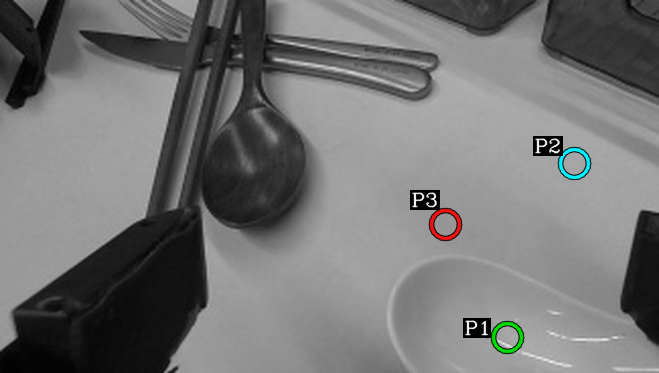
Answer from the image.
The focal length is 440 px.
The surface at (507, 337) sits 11.9 centimeters from the camera.
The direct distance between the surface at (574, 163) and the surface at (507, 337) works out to 7.8 centimeters.
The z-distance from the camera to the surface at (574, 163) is 15.9 centimeters.
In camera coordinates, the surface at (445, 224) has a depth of 15.5 centimeters.
